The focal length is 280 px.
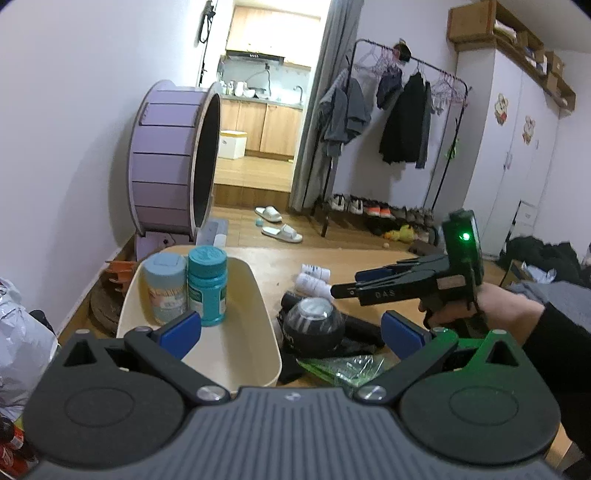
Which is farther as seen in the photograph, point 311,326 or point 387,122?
point 387,122

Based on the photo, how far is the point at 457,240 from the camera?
234 mm

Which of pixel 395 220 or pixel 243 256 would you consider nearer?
pixel 243 256

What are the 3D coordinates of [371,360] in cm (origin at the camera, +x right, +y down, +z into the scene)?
(7.8, 11.1, 24.9)

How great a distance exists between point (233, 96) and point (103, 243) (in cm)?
279.8

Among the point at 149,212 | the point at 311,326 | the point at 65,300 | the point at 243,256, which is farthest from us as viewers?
the point at 149,212

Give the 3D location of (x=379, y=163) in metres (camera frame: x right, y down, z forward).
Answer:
(0.702, -0.688, 2.078)

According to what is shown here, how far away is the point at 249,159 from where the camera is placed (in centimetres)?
318.0

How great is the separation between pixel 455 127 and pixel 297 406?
96.70 inches

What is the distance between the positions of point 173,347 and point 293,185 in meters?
2.063

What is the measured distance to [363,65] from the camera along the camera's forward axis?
5.367 feet

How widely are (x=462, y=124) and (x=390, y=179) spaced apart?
31.70 inches

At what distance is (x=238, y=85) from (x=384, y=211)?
101.96 inches

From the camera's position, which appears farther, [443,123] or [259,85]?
[259,85]

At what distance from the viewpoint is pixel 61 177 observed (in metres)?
0.605

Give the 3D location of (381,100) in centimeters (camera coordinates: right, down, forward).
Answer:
(64.5, -106.4, 170.9)

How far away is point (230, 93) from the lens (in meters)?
3.114

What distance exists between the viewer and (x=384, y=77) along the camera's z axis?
5.345ft

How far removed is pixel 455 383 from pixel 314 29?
4045 mm

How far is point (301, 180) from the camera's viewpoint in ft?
6.640

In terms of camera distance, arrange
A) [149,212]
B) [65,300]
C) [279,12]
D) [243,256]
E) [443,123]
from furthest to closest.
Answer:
[279,12]
[443,123]
[149,212]
[65,300]
[243,256]

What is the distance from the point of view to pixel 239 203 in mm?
2163

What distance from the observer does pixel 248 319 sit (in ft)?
1.047
